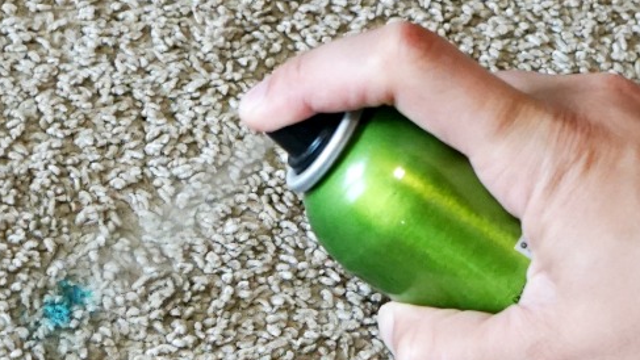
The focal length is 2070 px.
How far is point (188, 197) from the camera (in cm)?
67.2
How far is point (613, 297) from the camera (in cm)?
54.9
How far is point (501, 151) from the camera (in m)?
0.556
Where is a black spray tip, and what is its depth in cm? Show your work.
Position in the image: (306, 138)
Edges: (285, 151), (342, 114)
Apparent span = √((342 − 285)² + (151 − 114)²) = 68 px
True span ≈ 1.9 cm
Depth = focal length × true span / apparent span = 2070 × 1.9 / 68 = 57.8 cm
